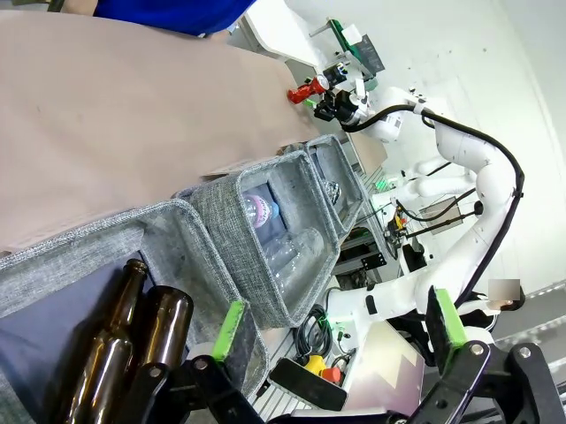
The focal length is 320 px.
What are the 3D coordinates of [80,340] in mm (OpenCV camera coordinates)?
(-197, 120, 252)

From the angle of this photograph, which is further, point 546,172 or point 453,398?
point 546,172

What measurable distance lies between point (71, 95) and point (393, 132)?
35.59 inches

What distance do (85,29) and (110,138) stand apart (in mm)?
191

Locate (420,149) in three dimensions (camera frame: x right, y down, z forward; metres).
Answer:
(1.233, -0.601, 2.656)

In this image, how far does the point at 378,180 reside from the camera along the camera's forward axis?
208.3 centimetres

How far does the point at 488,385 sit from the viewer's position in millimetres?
82

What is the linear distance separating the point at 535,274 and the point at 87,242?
3.57 meters

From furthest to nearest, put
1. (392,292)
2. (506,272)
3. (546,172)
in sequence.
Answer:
(506,272) → (546,172) → (392,292)

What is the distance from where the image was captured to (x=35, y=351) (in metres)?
0.21

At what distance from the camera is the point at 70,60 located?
32.4 cm

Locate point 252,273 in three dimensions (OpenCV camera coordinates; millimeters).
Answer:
(-37, 69, 384)

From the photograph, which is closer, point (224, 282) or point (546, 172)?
point (224, 282)

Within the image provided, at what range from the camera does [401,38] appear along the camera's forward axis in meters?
2.50

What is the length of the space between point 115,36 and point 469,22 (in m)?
3.04

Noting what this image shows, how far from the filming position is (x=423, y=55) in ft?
8.11

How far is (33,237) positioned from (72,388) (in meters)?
0.15

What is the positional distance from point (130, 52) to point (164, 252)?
333 mm

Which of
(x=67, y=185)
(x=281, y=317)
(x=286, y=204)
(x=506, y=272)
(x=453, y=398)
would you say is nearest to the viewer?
(x=453, y=398)

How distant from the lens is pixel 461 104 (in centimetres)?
245.6

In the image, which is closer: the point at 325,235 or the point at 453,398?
the point at 453,398

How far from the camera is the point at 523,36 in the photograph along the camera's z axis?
200.5 centimetres

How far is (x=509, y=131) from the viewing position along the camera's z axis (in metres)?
2.32
